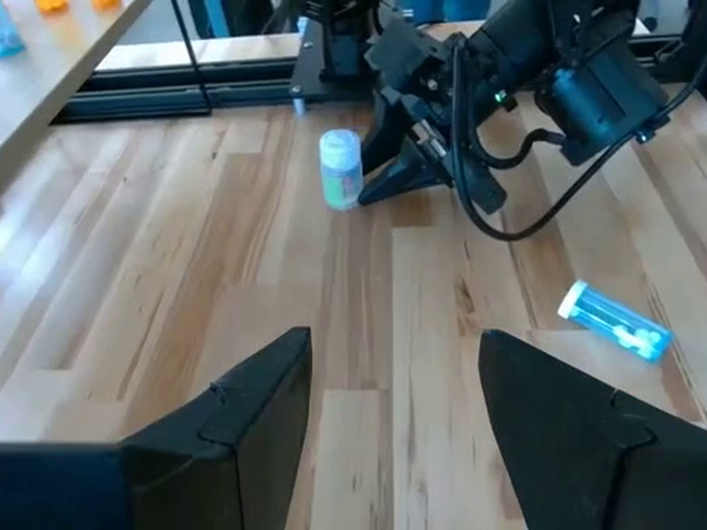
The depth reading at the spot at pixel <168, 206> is 0.432 m.
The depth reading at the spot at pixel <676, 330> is 0.299 m.
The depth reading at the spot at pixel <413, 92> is 0.349 m.
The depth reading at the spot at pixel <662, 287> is 0.322 m.
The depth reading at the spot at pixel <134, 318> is 0.350 m.
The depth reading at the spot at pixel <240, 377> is 0.078 m.
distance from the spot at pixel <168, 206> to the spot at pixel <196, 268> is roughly 0.088 m
